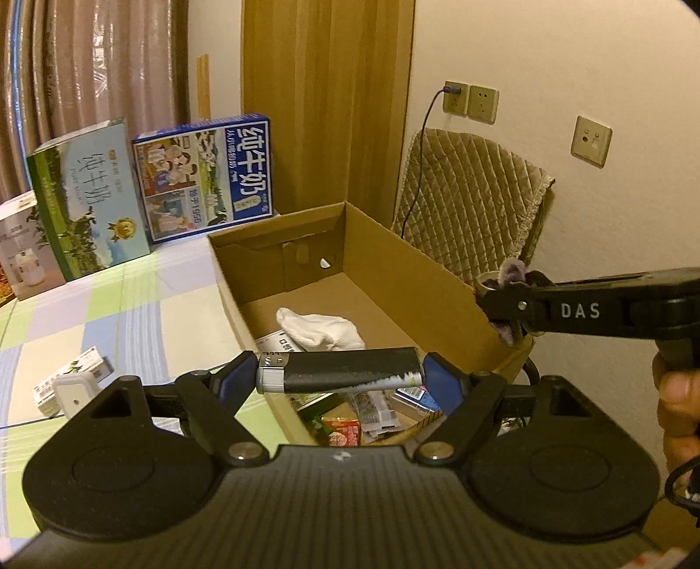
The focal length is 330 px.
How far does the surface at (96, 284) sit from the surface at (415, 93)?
About 950 mm.

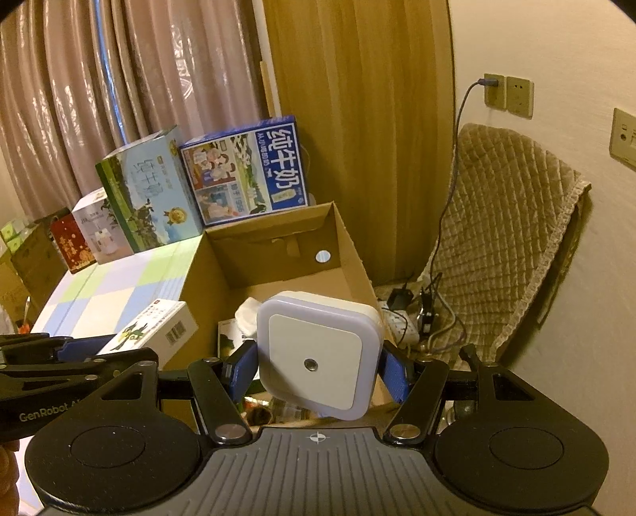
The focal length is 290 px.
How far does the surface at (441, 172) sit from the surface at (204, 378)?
About 941 mm.

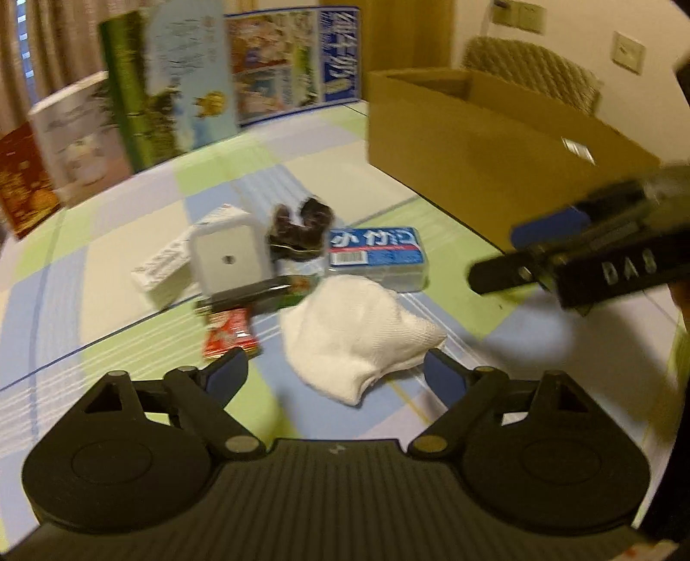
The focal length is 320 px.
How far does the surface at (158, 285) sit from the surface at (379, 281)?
About 186 mm.

